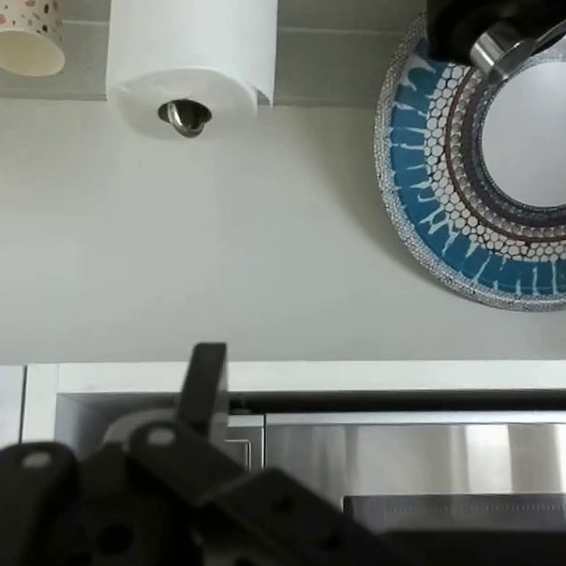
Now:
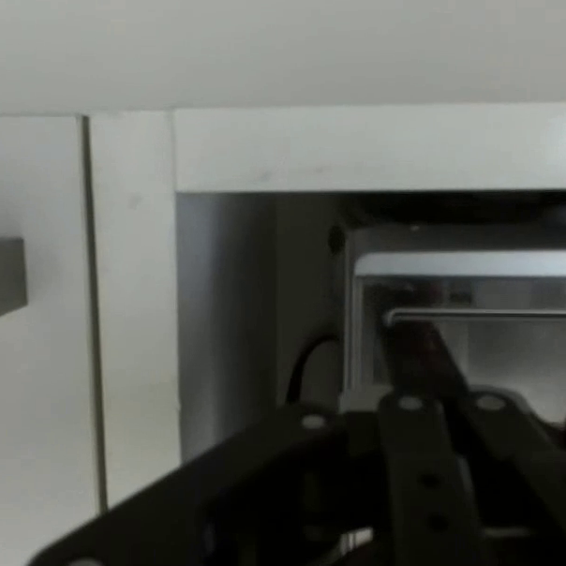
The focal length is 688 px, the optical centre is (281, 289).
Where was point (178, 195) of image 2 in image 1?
[58, 394]
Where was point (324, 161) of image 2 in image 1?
[112, 381]
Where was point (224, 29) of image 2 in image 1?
[112, 327]
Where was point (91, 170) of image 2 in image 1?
[25, 385]
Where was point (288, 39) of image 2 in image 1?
[153, 334]
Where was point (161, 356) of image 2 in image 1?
hidden
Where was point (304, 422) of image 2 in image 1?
on the gripper
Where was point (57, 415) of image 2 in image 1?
out of view
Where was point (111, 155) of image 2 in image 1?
[34, 379]
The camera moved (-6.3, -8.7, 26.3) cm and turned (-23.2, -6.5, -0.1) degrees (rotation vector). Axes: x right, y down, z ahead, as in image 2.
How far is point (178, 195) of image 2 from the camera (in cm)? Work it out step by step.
Same point in image 1: (58, 394)
Lens distortion: small
Corrected for the turn = (58, 394) rotated by (23.2, 6.5, 0.1) degrees = (139, 111)
Parallax in y = 111 - 195 = -84 px
Pixels from centre = 111 - 289 = -178 px
Depth = (focal length × move down - pixels from centre × move ahead) / parallax = (688 × (-8.7) - (-178) × 26.3) / (-84) = (-5985.6 - (-4681.4)) / (-84) = -1304.2 / (-84) = 15.5 cm
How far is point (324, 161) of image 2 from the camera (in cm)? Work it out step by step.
Same point in image 1: (112, 381)
Lens distortion: small
Corrected for the turn = (112, 381) rotated by (23.2, 6.5, 0.1) degrees = (190, 98)
Parallax in x = 190 - 324 = -134 px
Pixels from centre = 190 - 281 = -91 px
Depth = (focal length × move right - pixels from centre × move ahead) / parallax = (688 × (-6.3) - (-91) × 26.3) / (-134) = (-4334.4 - (-2393.3)) / (-134) = -1941.1 / (-134) = 14.5 cm
